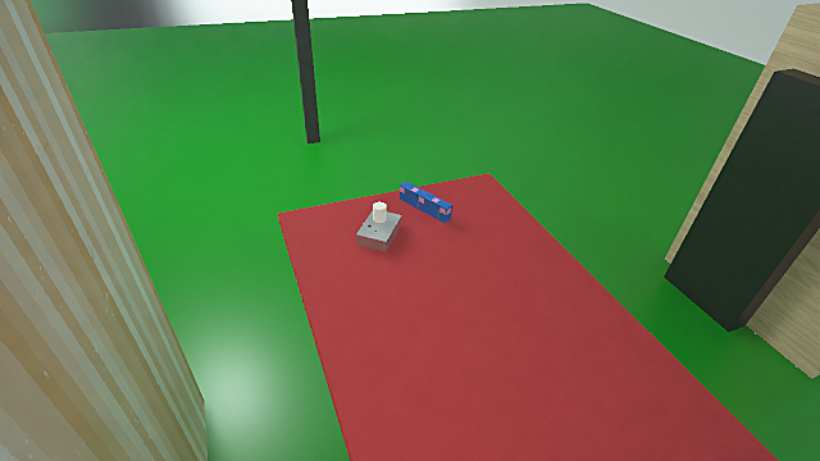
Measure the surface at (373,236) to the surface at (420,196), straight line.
177 millimetres

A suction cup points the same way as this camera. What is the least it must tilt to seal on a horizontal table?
52°

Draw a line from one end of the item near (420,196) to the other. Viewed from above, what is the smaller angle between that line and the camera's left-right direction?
41°

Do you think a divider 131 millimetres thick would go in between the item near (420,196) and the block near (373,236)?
nope

